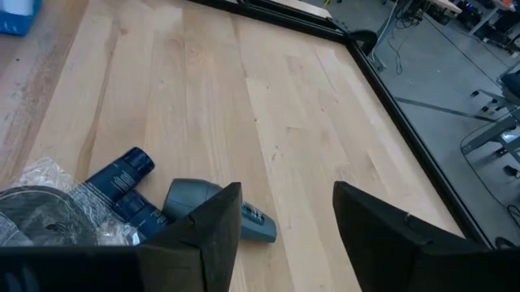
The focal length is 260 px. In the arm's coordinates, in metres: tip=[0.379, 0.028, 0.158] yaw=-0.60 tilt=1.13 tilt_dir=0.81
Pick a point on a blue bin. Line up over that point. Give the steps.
Blue bin: pixel (15, 23)
Spot straight below the gripper: (212, 291)
Gap right in the picture ≈ -0.267 m
Gap up in the picture ≈ 0.243 m
Picture right, in the arm's axes = (cos(yaw), sin(yaw)) = (cos(-0.60), sin(-0.60)) = (0.825, -0.565)
Picture up, in the arm's axes = (-sin(yaw), cos(yaw)) = (0.565, 0.825)
Move = gap right · picture right + gap up · picture up = -0.267 · (0.825, -0.565) + 0.243 · (0.565, 0.825) = (-0.083, 0.351) m
Goal = tip + move = (0.379, 0.028) + (-0.083, 0.351) = (0.296, 0.379) m
Length of the move = √((-0.083)² + 0.351²) = 0.361 m
Lined up to begin with (within 0.02 m)? 0.361 ≥ 0.02, so no
